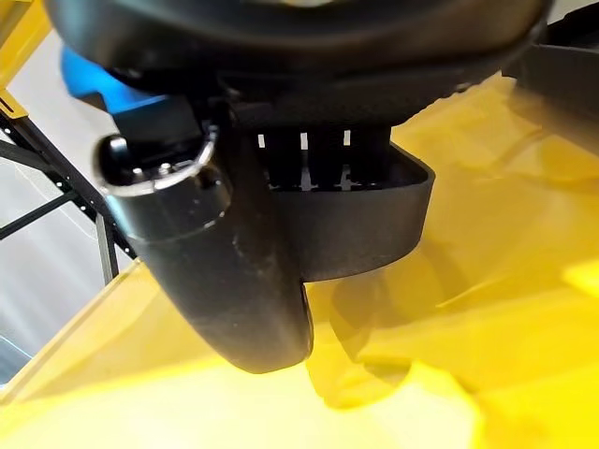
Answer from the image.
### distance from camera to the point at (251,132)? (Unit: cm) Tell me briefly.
I'd estimate 6.8 cm.

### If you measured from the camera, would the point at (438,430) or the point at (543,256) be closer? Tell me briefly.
Going with the point at (438,430).

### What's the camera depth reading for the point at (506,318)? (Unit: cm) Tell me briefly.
10.3 cm or so.

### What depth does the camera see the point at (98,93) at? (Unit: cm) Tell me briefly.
The point at (98,93) sits about 5.0 cm away.

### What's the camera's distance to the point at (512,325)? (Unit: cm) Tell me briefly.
It's 10.1 cm away.

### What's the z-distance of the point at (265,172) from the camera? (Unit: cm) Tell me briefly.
It's 10.0 cm away.

